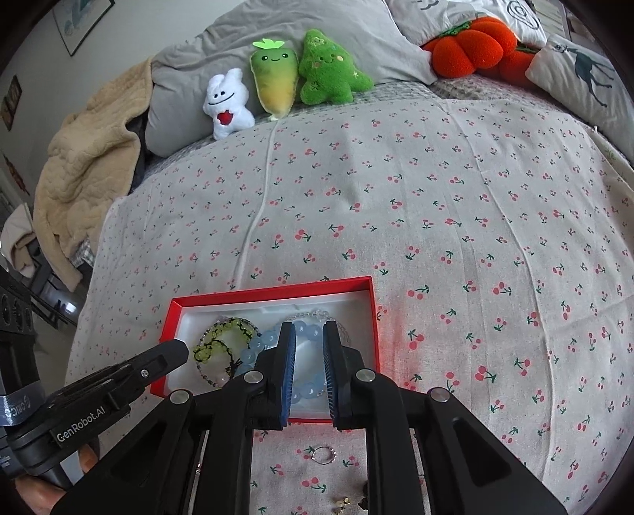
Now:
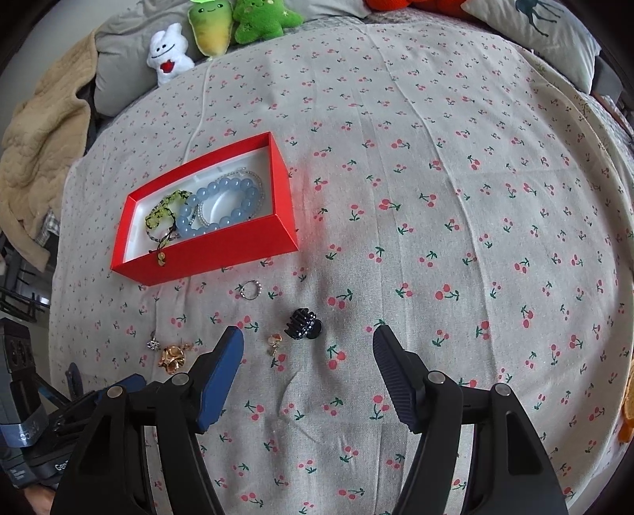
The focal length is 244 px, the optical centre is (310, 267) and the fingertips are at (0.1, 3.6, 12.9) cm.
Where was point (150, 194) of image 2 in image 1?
[200, 307]
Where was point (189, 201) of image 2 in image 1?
[252, 343]
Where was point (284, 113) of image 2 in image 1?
[371, 222]
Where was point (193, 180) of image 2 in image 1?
[258, 310]
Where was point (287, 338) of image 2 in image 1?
[356, 502]
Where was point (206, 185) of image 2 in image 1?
[276, 324]
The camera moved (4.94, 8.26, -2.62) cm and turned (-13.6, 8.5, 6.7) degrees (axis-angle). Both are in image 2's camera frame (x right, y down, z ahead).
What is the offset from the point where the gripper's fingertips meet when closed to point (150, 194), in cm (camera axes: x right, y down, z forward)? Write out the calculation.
In image 1: (200, 307)
Lens distortion: too large to triangulate
Estimated depth: about 22.0 cm
Right of the camera: about -17.8 cm
Down from the camera: about -8.1 cm
Offset = (right, down, depth) - fingertips = (-17.8, -8.1, 22.0) - (0.1, 3.6, 12.9) = (-17.9, -11.7, 9.1) cm
Between the fingers? no
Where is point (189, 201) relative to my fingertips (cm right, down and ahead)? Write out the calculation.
In image 1: (252, 343)
Lens distortion: too large to triangulate
Estimated depth: about 19.5 cm
Right of the camera: about -10.9 cm
Down from the camera: about -6.0 cm
Offset = (right, down, depth) - fingertips = (-10.9, -6.0, 19.5) - (0.1, 3.6, 12.9) = (-11.0, -9.6, 6.6) cm
Between the fingers? no
